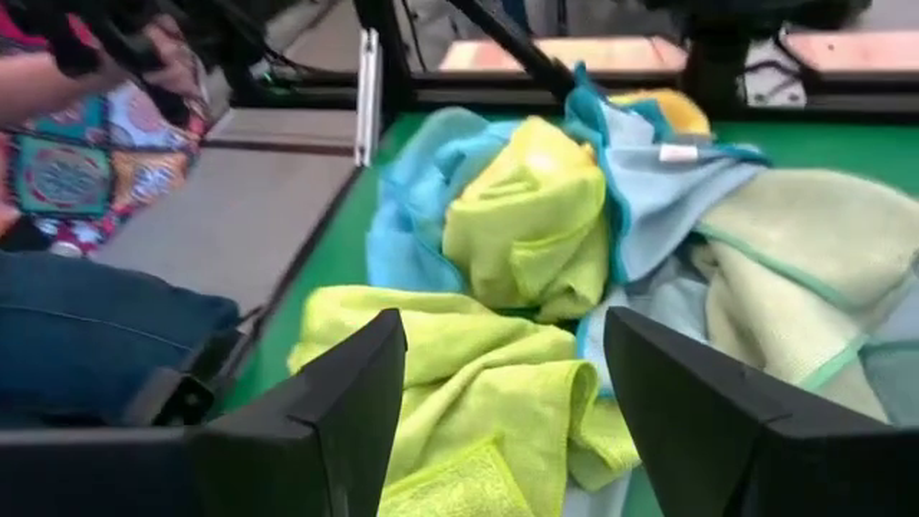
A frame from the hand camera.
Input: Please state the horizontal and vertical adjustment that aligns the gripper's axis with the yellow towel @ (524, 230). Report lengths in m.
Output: Right by 0.033 meters, then down by 0.037 meters.
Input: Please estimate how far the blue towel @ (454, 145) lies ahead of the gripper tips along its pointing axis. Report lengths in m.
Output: Approx. 0.307 meters.
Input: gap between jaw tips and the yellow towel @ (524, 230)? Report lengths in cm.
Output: Approx. 21.5 centimeters.
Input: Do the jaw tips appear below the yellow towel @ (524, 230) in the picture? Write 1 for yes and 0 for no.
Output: 1.
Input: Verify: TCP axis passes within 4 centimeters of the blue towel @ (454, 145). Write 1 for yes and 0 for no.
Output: 1
